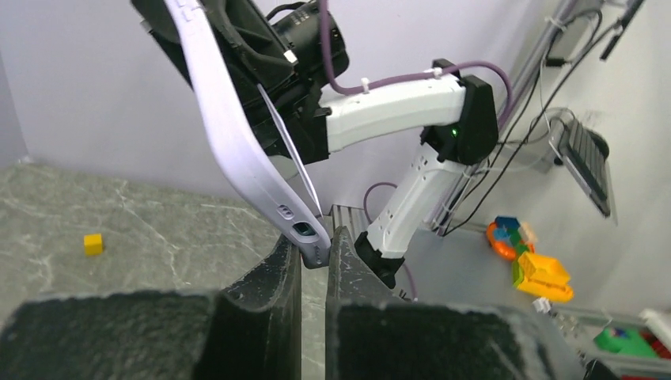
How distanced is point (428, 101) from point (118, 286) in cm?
55.8

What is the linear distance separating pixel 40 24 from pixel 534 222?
4.450ft

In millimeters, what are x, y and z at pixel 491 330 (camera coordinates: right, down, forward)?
(15, 13, 33)

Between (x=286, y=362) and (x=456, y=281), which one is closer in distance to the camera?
(x=286, y=362)

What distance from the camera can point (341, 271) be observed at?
0.306 feet

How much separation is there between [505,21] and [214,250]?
0.762m

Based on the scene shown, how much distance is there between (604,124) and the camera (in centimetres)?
99.5

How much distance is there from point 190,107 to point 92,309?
0.772 m

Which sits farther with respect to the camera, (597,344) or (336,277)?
(597,344)

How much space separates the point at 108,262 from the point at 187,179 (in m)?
0.286

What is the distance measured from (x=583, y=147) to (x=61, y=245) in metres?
1.006

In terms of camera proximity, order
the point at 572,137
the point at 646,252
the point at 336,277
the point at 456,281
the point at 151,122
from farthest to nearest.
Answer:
the point at 646,252 → the point at 456,281 → the point at 151,122 → the point at 572,137 → the point at 336,277

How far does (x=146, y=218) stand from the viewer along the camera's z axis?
69.6 cm

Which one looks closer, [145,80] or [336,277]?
[336,277]

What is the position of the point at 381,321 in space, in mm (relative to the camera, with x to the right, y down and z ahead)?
(5, 13, 33)

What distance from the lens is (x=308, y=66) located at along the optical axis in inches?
12.64

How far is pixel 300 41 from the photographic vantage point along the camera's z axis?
304mm

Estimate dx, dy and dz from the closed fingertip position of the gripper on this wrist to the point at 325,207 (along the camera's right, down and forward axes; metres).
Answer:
(-0.018, 0.022, 0.758)

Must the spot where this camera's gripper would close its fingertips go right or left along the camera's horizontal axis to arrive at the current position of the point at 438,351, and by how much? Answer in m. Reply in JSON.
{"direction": "right", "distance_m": 0.016}

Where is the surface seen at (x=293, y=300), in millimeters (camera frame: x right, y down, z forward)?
(-9, 23, 72)

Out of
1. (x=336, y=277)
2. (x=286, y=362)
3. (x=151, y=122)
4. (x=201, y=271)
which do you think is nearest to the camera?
(x=286, y=362)

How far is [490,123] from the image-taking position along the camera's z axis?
43.4 centimetres

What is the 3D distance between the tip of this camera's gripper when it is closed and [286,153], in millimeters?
210

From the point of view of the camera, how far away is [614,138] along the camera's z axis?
102.4 centimetres

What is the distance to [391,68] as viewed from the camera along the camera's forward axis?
0.733 metres

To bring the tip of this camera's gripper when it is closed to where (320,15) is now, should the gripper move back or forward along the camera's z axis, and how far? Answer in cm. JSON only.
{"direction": "forward", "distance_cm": 15.3}

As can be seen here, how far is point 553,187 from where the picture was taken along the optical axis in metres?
1.052
